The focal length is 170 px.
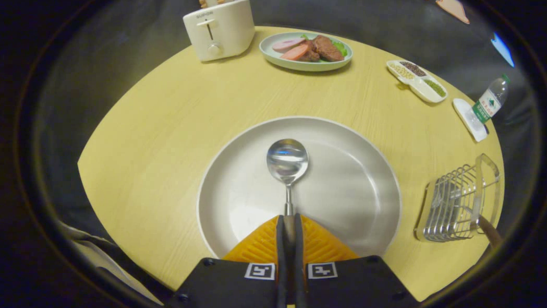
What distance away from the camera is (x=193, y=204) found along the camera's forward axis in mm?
193

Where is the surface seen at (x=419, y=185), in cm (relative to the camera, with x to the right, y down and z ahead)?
(20.3, 5.3, 17.1)

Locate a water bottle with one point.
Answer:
(491, 99)

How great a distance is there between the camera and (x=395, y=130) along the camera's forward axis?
218 millimetres

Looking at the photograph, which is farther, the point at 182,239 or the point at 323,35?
the point at 323,35

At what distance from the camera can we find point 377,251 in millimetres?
121

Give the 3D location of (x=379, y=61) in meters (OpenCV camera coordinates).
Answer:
(0.278, -0.288, 0.328)

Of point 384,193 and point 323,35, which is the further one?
point 323,35

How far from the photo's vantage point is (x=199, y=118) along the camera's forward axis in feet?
0.855

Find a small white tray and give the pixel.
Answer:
[469,118]

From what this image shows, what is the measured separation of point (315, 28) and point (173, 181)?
28.88 inches

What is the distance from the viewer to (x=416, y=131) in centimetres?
21.3

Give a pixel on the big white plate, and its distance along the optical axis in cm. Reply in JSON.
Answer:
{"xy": [360, 196], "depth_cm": 17.0}

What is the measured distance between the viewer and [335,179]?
0.604 feet

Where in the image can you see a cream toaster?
(219, 29)

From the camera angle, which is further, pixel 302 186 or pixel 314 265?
pixel 302 186

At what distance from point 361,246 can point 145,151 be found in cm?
35.5

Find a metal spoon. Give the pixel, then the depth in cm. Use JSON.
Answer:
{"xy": [287, 162], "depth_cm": 18.8}

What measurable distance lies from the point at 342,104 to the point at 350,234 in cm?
22.0

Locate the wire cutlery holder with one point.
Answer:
[457,203]

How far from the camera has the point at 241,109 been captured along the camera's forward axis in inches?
10.26

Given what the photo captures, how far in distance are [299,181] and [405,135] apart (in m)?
0.194

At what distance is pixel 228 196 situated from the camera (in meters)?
0.185
